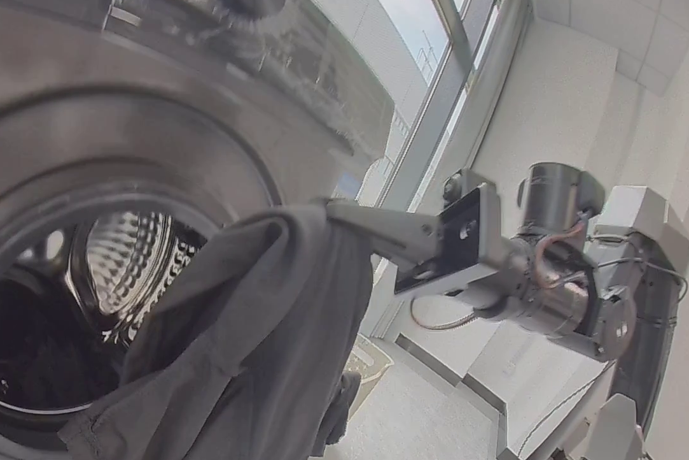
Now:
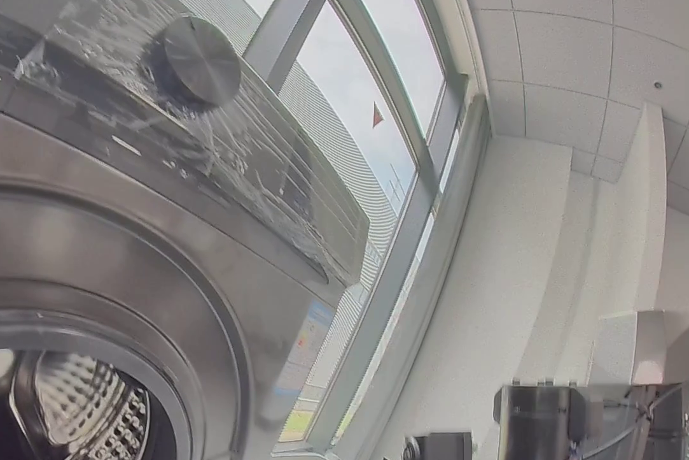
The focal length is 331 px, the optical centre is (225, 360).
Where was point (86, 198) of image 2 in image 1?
[169, 94]
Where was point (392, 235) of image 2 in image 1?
[422, 106]
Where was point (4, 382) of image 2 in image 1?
[59, 260]
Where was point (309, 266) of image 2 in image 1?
[339, 142]
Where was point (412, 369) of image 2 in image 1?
hidden
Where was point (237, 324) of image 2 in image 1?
[279, 191]
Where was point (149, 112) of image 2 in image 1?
[215, 24]
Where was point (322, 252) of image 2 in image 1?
[351, 130]
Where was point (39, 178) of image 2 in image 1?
[134, 81]
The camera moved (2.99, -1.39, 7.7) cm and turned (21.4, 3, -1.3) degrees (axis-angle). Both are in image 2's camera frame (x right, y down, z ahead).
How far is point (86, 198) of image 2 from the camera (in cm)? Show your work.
Same point in image 1: (169, 94)
Lens distortion: too large to triangulate
Estimated depth ≈ 16.4 cm
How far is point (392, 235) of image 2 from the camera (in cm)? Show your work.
Same point in image 1: (422, 106)
Lens distortion: too large to triangulate
Estimated depth ≈ 182.4 cm
